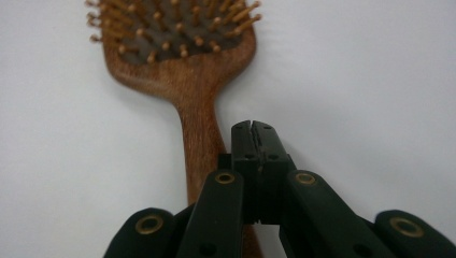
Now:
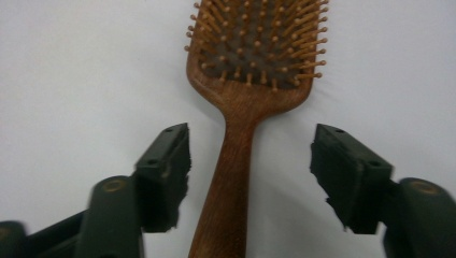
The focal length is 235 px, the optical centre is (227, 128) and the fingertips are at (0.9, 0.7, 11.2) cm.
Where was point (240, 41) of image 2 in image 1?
[153, 3]
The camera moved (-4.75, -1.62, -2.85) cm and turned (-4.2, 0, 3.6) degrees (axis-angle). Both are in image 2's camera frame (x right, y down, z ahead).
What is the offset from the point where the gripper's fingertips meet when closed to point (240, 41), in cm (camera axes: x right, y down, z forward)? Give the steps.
Same point in image 1: (153, 3)
Lens distortion: small
With the camera's turn undone = (153, 3) rotated by (4.2, 0, -3.6) degrees = (141, -15)
Shift in x = 141 - 240 = -99 px
Pixels from centre = 141 - 227 = -86 px
Depth = (focal length * move right - pixels from centre * move ahead) / shift = (235 * (-4.75) - (-86) * (-2.85)) / (-99) = (-1116.25 - 245.1) / (-99) = -1361.35 / (-99) = 13.8 cm
Right of the camera = (x - centre x) * depth / focal length = (240 - 227) * 13.8 / 235 = 0.8 cm
Down from the camera = (y - centre y) * depth / focal length = (41 - 128) * 13.8 / 235 = -5.1 cm
Offset = (right, down, depth) - fingertips = (0.8, -5.1, 13.8) - (0.9, 0.7, 11.2) = (-0.1, -5.8, 2.6) cm
Between the fingers? no
